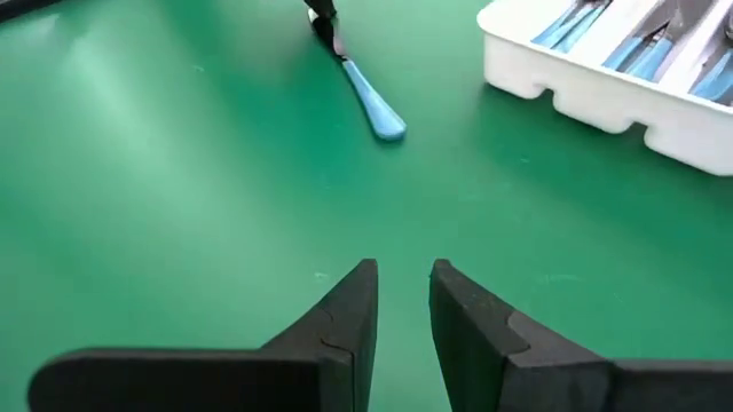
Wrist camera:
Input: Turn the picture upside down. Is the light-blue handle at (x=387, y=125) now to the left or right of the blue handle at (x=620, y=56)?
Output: right
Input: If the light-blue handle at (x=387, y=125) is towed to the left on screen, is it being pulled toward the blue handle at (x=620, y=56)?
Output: no
